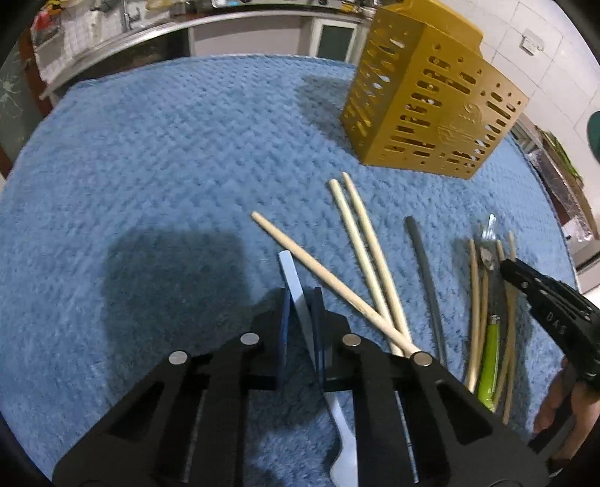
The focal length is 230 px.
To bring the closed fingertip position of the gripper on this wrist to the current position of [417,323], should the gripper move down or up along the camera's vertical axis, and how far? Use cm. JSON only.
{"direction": "down", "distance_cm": 2.1}

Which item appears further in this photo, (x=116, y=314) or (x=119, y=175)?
(x=119, y=175)

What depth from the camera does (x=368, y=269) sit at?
0.456 ft

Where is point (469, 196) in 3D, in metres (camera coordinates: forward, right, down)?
(0.199, 0.183, -0.046)

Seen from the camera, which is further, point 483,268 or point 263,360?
point 483,268

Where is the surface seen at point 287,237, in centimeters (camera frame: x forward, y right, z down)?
(13.9, -0.7, -0.1)

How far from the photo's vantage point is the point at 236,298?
123 millimetres

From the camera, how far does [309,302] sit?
12.6 centimetres

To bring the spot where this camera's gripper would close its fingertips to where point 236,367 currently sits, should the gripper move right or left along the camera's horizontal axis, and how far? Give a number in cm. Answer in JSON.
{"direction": "left", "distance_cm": 2.0}

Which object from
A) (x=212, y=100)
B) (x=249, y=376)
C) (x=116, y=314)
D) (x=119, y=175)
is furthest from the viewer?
(x=212, y=100)

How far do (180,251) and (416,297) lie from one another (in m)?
0.155

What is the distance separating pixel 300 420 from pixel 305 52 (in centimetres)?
134.7

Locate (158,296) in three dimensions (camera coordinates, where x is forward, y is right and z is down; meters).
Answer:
(0.115, -0.083, 0.034)

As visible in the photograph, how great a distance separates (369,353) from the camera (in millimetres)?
71

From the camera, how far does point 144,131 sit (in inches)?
6.79

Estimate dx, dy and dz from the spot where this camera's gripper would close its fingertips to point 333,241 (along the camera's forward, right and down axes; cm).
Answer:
(1.8, 2.2, -3.3)

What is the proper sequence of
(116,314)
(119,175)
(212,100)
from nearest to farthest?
(116,314), (119,175), (212,100)

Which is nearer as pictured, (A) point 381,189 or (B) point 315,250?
(B) point 315,250

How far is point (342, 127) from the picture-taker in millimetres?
207

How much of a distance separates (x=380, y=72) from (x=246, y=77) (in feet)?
0.597

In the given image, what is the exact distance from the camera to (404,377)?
0.063 metres

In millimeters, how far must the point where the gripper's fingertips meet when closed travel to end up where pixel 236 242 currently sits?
50

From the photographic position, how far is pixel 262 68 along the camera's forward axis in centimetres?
25.4

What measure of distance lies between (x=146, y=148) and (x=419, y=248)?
0.794 feet

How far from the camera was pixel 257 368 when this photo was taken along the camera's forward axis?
0.224ft

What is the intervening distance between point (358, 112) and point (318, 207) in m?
0.099

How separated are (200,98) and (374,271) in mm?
242
